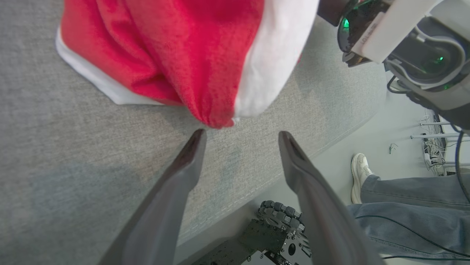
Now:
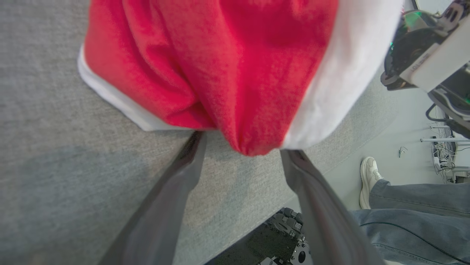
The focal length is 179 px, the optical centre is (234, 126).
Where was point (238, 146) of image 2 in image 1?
[199, 115]
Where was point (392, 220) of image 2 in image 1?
[382, 213]
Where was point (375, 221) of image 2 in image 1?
[365, 214]
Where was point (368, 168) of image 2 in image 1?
[359, 164]
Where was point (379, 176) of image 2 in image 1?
[370, 172]
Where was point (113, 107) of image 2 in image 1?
[87, 82]
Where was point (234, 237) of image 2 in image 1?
[210, 213]
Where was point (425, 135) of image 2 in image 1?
[415, 133]
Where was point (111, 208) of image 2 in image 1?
[86, 173]
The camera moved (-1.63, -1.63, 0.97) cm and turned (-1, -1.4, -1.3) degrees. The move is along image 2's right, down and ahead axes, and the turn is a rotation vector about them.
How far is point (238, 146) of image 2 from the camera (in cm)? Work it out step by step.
In image 1: (199, 115)
Lens distortion: small
With the camera's turn undone = (199, 115) rotated by (1, 1.4, 1.3) degrees = (204, 111)
Disparity in y = 111 - 146 = -35 px
Pixels from centre = 111 - 126 = -15 px
Depth = (focal length * move down - pixels from centre * move ahead) / disparity = (179 * (-1.63) - (-15) * 0.97) / (-35) = (-291.77 - (-14.55)) / (-35) = -277.22 / (-35) = 7.9 cm
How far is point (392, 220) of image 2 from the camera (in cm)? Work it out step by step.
In image 1: (382, 213)
Lens distortion: too large to triangulate
Depth: about 55.5 cm
